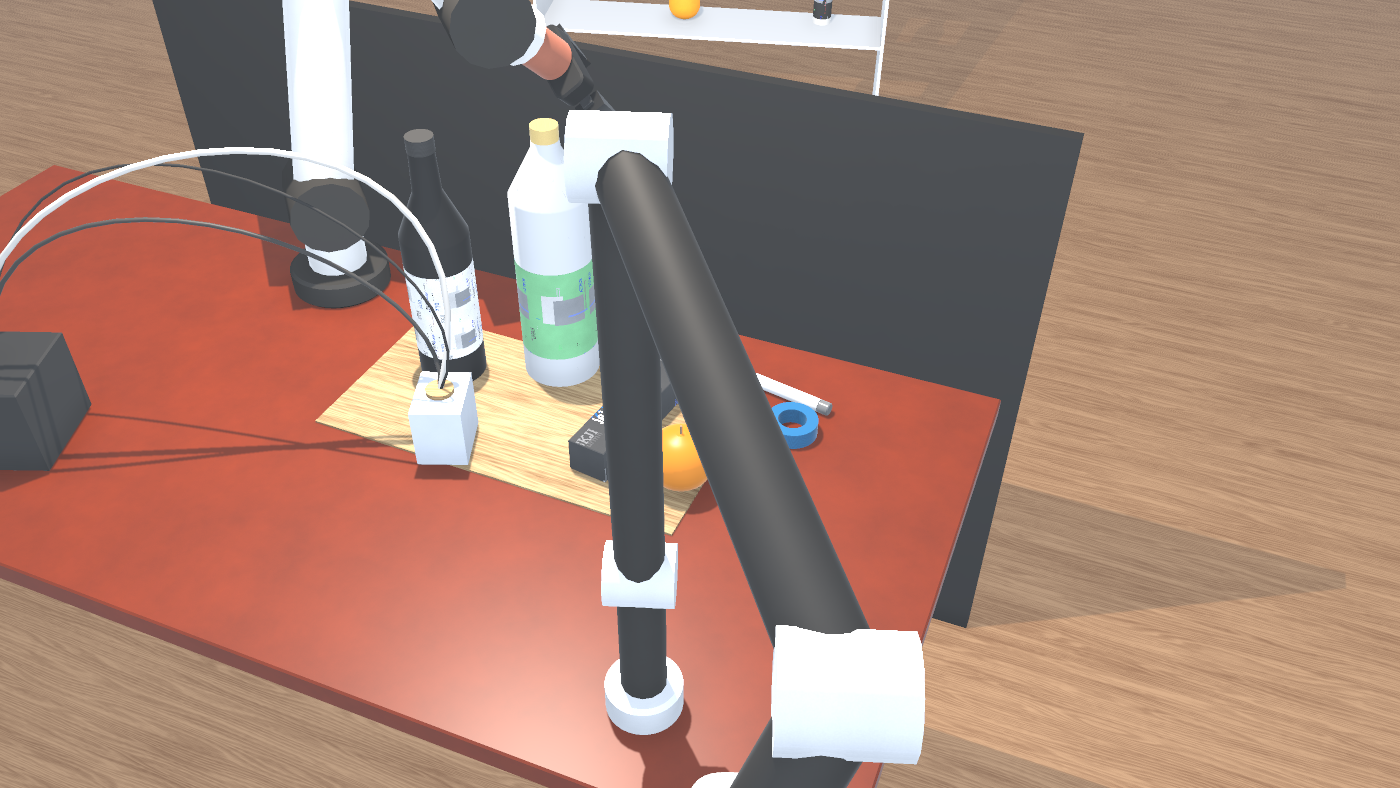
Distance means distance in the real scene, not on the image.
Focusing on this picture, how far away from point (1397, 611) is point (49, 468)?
209.7 cm

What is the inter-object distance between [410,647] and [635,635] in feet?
0.841

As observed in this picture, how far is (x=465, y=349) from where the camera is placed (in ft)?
4.439

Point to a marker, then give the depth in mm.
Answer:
(794, 395), 1356 mm

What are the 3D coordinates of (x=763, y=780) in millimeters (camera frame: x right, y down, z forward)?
(25, 154, 473)

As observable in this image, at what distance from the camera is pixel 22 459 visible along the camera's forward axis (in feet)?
4.098

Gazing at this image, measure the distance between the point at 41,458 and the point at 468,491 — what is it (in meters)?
0.451

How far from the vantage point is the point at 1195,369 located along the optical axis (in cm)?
259.5

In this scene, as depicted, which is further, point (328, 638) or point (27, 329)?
point (27, 329)

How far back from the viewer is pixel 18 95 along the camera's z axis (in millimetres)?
3567

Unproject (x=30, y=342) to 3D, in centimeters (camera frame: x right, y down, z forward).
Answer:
(-71.3, -5.5, 126.2)

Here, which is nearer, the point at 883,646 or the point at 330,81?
the point at 883,646

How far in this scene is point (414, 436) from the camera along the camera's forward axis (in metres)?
1.248

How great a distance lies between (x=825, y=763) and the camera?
0.462 metres

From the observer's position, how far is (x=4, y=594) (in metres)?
2.070

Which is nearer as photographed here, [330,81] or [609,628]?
[609,628]

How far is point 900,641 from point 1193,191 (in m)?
3.071

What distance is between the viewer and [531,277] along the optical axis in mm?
1289
